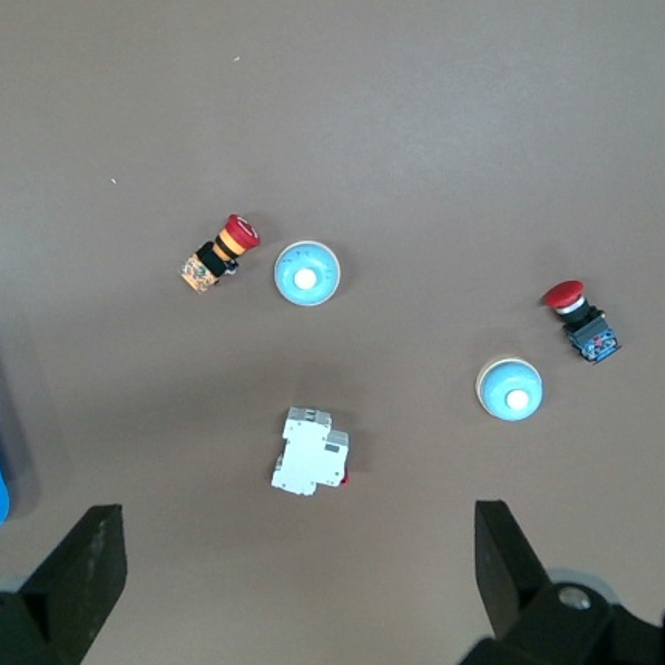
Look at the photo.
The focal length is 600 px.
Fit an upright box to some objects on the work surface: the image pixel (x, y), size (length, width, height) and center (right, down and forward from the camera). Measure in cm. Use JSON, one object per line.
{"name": "blue round lid", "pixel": [307, 272], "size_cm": [5.9, 5.8, 3.9], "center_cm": [-2.3, -5.8, 56.9]}
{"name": "small toy figure", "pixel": [585, 326], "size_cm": [8.3, 3.8, 3.4], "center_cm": [24.0, -1.1, 57.4]}
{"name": "blue round lid", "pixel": [508, 389], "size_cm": [5.7, 5.5, 3.4], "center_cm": [17.3, 5.5, 59.2]}

